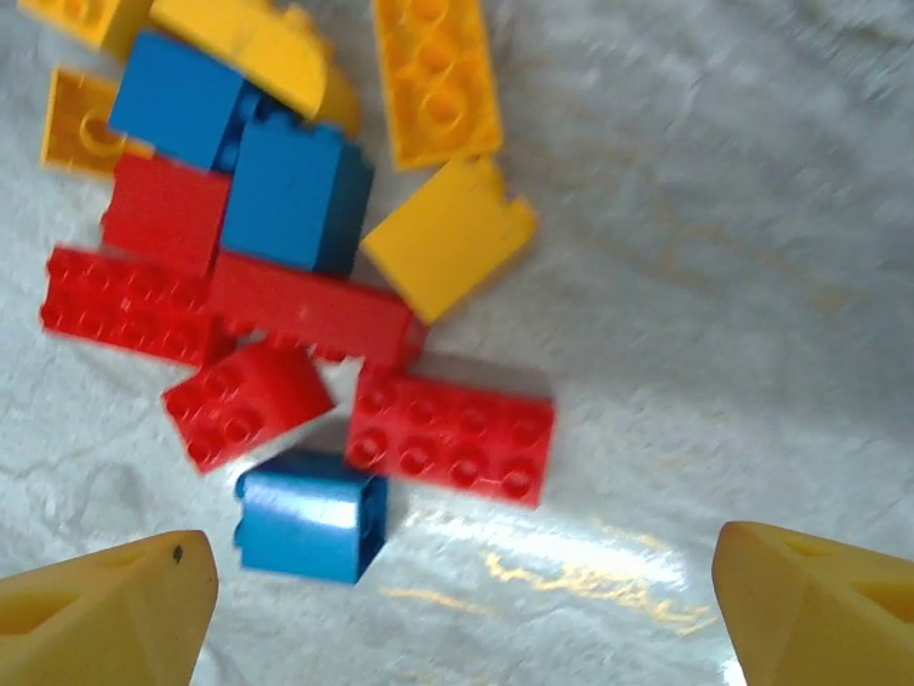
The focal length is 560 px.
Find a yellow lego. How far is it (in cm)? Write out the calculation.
Location: (454, 232)
Endpoints: (393, 286), (504, 191)
Apparent size = sqrt((504 - 393)**2 + (286 - 191)**2) = 146 px
Real size ~ 4.1 cm
Distance from the camera = focal length * real size / apparent size = 560 * 4.1 / 146 = 15.7 cm
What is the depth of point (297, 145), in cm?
16.3
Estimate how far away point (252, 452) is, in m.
0.205
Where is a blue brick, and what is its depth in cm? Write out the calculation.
Location: (182, 100)
Endpoints: (177, 158), (223, 64)
Apparent size = sqrt((223 - 177)**2 + (158 - 64)**2) = 105 px
Real size ~ 3.1 cm
Distance from the camera = focal length * real size / apparent size = 560 * 3.1 / 105 = 16.5 cm
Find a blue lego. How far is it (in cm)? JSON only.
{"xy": [316, 513], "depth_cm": 16.8}
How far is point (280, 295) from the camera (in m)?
0.167
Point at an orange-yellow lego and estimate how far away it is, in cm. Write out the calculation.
Location: (433, 42)
Endpoints: (384, 85), (491, 70)
Apparent size = sqrt((491 - 384)**2 + (85 - 70)**2) = 108 px
Real size ~ 3.2 cm
Distance from the camera = focal length * real size / apparent size = 560 * 3.2 / 108 = 16.6 cm
